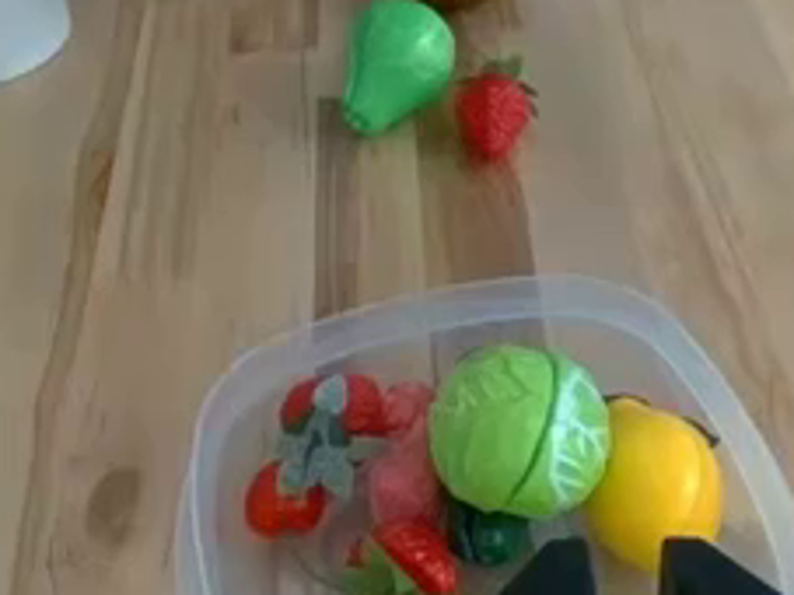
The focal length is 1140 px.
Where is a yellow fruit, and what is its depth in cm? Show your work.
Position in the image: (655, 498)
Endpoints: (641, 569), (674, 419)
Size in the image = sqrt((674 - 641)^2 + (569 - 419)^2) = 154 px
Real size: about 4.8 cm
Depth = focal length * real size / size in the image = 1140 * 4.8 / 154 = 35.5 cm
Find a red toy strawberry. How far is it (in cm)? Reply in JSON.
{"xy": [491, 96], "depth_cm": 50.6}
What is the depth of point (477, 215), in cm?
49.7
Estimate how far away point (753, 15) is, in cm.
60.6
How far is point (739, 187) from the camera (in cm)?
51.1
